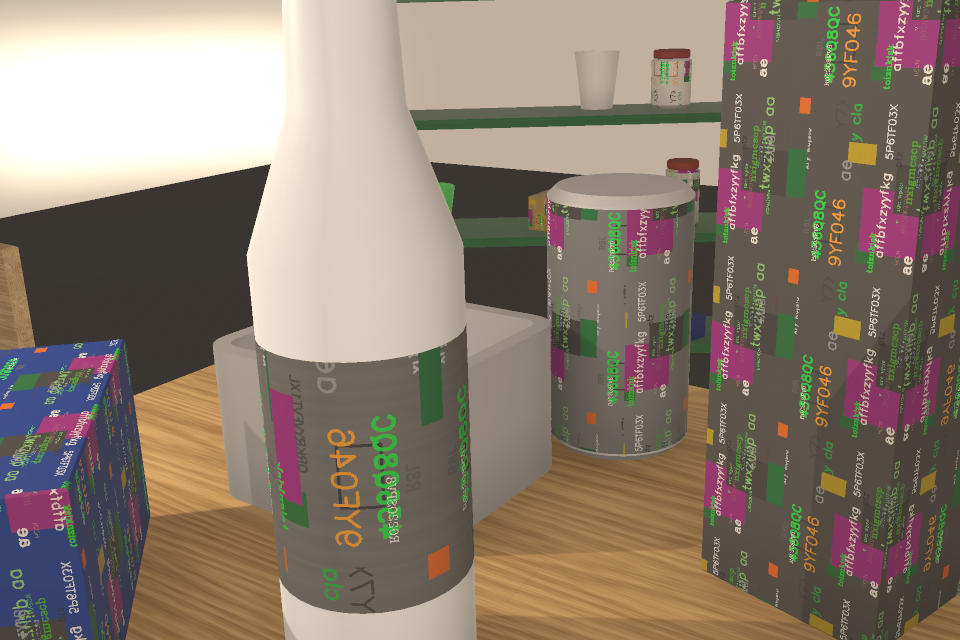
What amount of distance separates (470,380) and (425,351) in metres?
0.12

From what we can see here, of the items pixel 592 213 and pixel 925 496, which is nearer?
pixel 925 496

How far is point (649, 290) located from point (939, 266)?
0.510 feet

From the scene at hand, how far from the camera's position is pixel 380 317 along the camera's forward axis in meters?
0.26

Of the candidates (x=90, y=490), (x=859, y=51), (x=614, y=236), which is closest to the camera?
(x=859, y=51)

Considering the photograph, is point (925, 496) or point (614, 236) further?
point (614, 236)

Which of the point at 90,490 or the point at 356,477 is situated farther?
the point at 90,490

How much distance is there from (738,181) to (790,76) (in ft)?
0.12

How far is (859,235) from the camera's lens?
0.29 meters

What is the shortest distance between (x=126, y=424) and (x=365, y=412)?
0.520 feet

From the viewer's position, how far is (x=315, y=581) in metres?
0.28

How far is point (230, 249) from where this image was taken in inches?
154.73

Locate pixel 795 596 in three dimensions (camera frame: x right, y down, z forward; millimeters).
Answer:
(106, 93, 341)

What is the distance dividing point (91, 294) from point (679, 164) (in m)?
2.22

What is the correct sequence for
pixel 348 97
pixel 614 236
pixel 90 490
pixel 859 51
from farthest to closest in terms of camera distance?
1. pixel 614 236
2. pixel 90 490
3. pixel 859 51
4. pixel 348 97

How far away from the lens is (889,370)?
295 mm

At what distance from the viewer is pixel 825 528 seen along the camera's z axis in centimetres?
32.5

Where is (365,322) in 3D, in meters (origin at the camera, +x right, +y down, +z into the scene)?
(-0.029, 0.001, 0.259)

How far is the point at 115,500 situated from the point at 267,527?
0.08 metres

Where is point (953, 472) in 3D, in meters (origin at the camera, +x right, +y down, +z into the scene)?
(0.154, 0.049, 0.329)

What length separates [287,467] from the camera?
0.28 meters

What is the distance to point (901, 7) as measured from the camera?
27.0 cm

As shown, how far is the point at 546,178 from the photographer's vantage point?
5235mm
